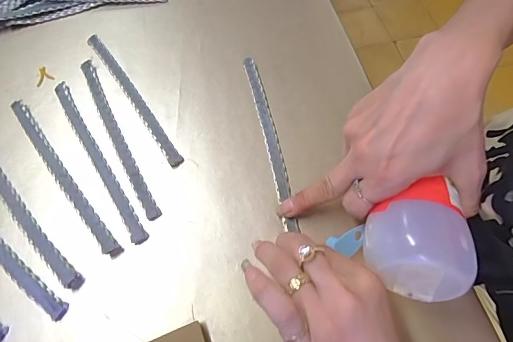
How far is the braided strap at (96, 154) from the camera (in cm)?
33.3
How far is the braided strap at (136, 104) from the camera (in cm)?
36.6
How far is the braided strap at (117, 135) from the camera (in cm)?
34.3
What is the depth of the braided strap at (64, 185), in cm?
32.2
